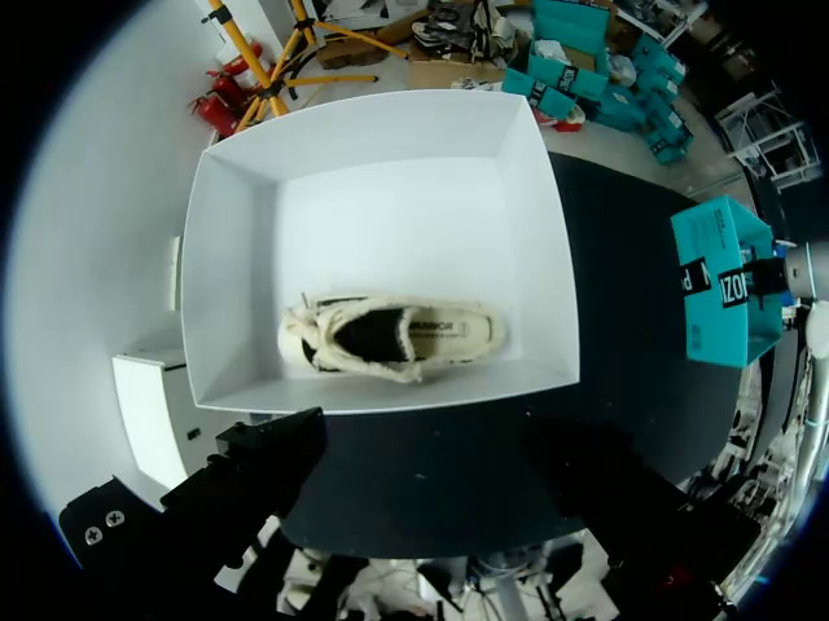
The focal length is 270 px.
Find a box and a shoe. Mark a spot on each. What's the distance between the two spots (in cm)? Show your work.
Box: at (416, 193), depth ≈ 33.9 cm
Shoe: at (390, 337), depth ≈ 27.8 cm
Gap in the image plane ≈ 18.8 cm
Depth gap = 33.9 - 27.8 = 6.1 cm
Straight-line distance = √(gap in the image plane² + depth gap²) = √(18.8² + 6.1²) = 19.8 cm
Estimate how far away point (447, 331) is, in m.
0.318
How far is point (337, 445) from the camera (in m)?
0.343
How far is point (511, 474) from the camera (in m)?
0.345
